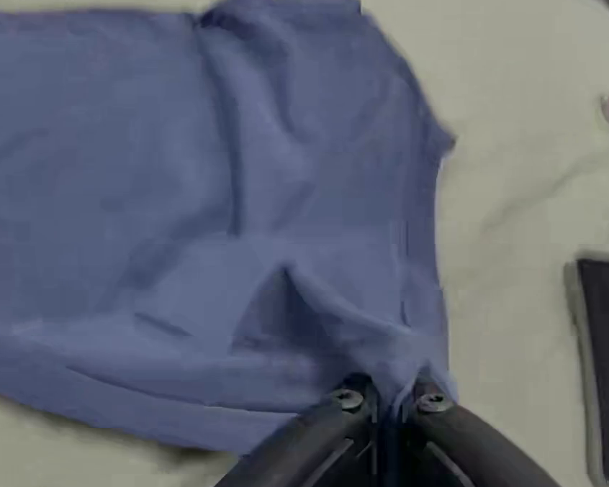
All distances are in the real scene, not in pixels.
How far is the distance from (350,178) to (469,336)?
12.8 cm

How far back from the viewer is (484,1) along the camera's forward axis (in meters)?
0.563

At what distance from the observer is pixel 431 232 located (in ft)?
0.813

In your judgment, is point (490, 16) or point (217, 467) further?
point (490, 16)

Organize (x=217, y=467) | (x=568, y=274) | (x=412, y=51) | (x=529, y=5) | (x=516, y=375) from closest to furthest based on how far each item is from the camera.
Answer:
1. (x=217, y=467)
2. (x=516, y=375)
3. (x=568, y=274)
4. (x=412, y=51)
5. (x=529, y=5)

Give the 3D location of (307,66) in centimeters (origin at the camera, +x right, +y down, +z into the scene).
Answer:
(-0.2, -15.4, 33.7)

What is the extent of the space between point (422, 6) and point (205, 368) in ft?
1.813

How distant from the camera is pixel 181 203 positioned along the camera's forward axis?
0.255m

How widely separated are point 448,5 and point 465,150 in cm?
36.1

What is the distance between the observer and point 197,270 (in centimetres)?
22.8

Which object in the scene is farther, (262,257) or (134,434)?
(262,257)

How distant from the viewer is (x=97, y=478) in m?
0.168

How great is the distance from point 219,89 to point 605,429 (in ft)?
1.189

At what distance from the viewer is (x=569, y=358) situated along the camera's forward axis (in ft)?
0.672

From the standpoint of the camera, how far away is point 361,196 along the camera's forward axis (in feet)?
0.862

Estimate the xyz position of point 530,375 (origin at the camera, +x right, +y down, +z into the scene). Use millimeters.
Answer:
(123, 79, 200)

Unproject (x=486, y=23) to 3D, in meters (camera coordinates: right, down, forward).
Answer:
(0.258, -0.323, 0.496)

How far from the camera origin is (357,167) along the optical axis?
0.277 m

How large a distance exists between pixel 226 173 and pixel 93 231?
0.095 m

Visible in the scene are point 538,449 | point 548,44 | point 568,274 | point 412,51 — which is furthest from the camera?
point 548,44

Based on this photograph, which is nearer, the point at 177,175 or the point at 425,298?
the point at 425,298

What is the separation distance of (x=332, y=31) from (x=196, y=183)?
230 mm

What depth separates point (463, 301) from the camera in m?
0.229
